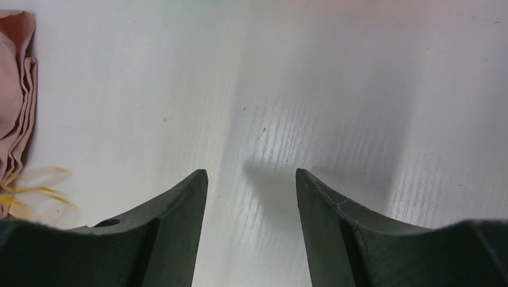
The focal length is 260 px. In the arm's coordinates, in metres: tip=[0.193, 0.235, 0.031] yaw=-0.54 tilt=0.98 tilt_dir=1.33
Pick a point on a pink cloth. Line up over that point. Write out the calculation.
Pink cloth: at (18, 66)
Where the gripper would land: (265, 170)
Error right in the image ≈ -0.275 m
Error up in the image ≈ 0.105 m
Image right, in the arm's axes = (cos(yaw), sin(yaw)) = (cos(-0.54), sin(-0.54)) = (0.858, -0.514)
Image up, in the arm's axes = (-sin(yaw), cos(yaw)) = (0.514, 0.858)
Move = error right × image right + error up × image up = -0.275 × (0.858, -0.514) + 0.105 × (0.514, 0.858) = (-0.182, 0.231) m
Target = tip + move = (0.193, 0.235) + (-0.182, 0.231) = (0.011, 0.466) m
Length of the move = √((-0.182)² + 0.231²) = 0.294 m
Lined up before moving (within 0.02 m)? 0.294 ≥ 0.02, so no
